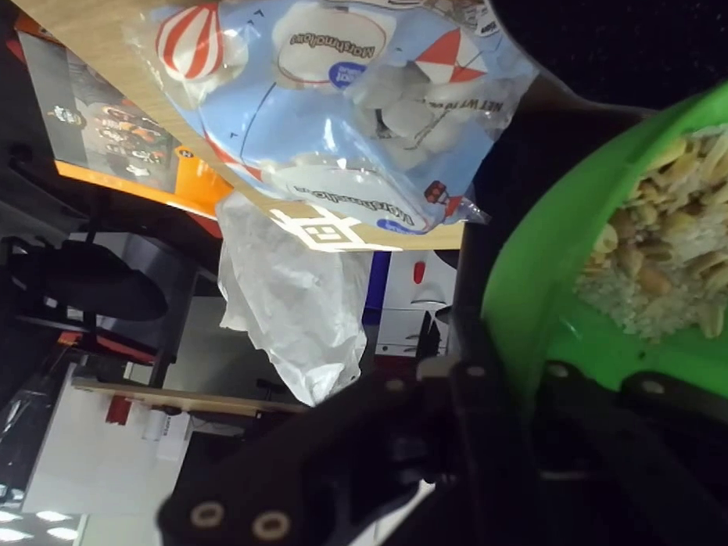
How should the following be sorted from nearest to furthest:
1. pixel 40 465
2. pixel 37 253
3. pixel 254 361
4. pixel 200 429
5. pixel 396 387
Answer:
pixel 396 387 → pixel 37 253 → pixel 40 465 → pixel 200 429 → pixel 254 361

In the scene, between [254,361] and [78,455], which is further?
[254,361]

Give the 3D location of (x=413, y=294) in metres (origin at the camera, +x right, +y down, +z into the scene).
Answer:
(0.206, 0.091, 2.394)

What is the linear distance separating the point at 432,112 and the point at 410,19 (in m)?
0.047

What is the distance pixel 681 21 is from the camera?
219 millimetres

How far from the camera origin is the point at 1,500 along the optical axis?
3062mm

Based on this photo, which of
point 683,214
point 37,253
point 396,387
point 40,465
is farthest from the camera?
point 40,465

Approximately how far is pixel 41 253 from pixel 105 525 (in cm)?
170.5

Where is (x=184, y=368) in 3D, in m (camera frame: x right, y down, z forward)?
(-0.992, 0.533, 3.218)

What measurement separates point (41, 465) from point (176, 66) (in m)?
2.595

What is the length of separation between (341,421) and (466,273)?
22.2 cm

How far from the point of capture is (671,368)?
21.9 centimetres

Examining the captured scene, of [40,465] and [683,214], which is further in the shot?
[40,465]

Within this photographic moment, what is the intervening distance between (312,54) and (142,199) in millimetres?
2198

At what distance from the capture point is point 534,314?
124mm

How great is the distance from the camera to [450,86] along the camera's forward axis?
0.777 feet

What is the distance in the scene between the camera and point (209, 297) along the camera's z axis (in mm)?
3330

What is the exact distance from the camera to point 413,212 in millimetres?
300

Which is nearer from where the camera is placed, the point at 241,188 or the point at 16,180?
the point at 241,188

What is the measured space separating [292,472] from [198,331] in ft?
10.919

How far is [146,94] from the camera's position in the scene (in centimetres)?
39.3

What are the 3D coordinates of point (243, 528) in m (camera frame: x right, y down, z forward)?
(-0.017, 0.037, 0.083)

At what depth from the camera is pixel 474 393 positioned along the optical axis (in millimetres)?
113
